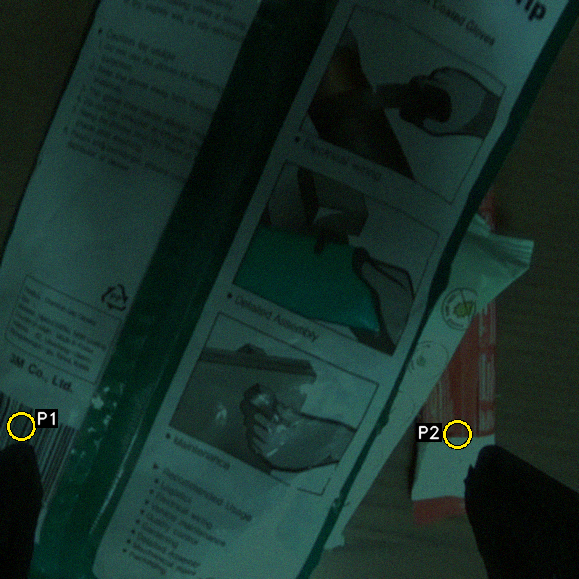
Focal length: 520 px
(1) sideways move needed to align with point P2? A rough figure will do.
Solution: 7 centimeters to the right
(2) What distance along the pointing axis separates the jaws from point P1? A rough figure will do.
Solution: about 6 centimeters
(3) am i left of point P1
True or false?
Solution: false
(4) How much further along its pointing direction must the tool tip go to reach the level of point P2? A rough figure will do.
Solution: about 7 centimeters
